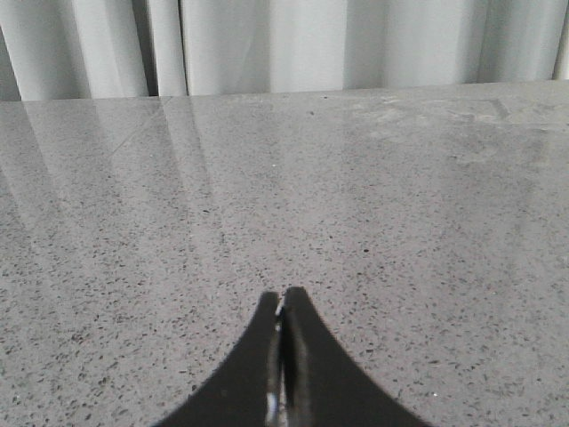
Q1. From this vantage point, how far off is the surface at [441, 178] (centimetres)?
A1. 36.5 cm

Q2. I need to know which is nearer the camera, the surface at [113, 231] or the surface at [404, 375].
A2. The surface at [404, 375]

Q3. How far does the camera sit from the surface at [371, 77] (centimetres)?
A3. 64.6 cm

Q4. The surface at [516, 325] vs the surface at [312, 229]: is the first one nearer the camera? Reply YES or NO.
A4. YES

Q5. Let me know the depth of the surface at [485, 259]. Use centimetres.
A5. 26.4 cm

